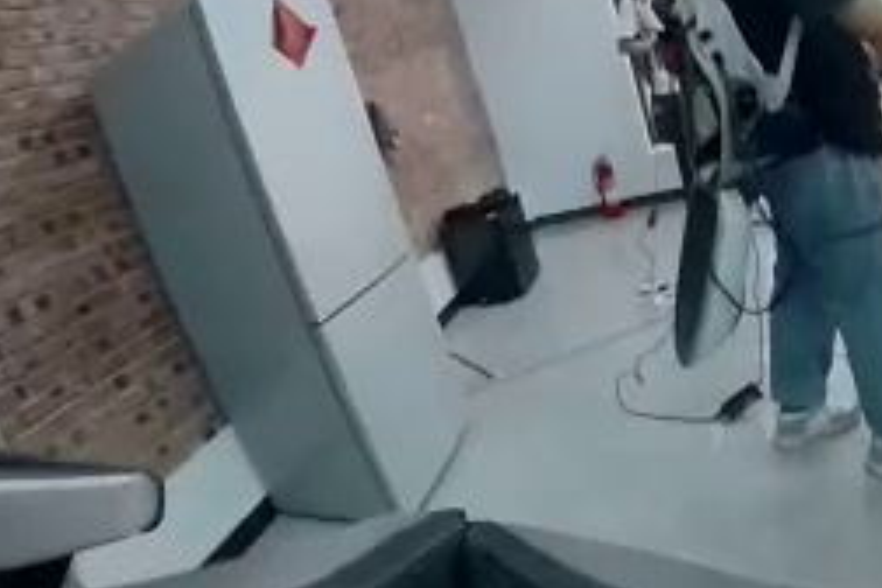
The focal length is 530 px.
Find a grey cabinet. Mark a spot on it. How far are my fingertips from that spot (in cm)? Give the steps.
Where the fingertips would meet: pixel (447, 511), depth ≈ 10.7 cm
Grey cabinet: pixel (281, 250), depth ≈ 116.2 cm
Ahead = object depth - fingertip depth = 116.2 - 10.7 = 105.5 cm
Right of the fingertips ≈ -44.5 cm
Down from the fingertips ≈ -8.2 cm
Total distance = √(ahead² + right² + down²) = √(105.5² + (-44.5)² + (-8.2)²) = 114.8 cm
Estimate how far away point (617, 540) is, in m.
1.148
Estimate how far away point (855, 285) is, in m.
0.900
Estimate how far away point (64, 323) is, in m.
1.157
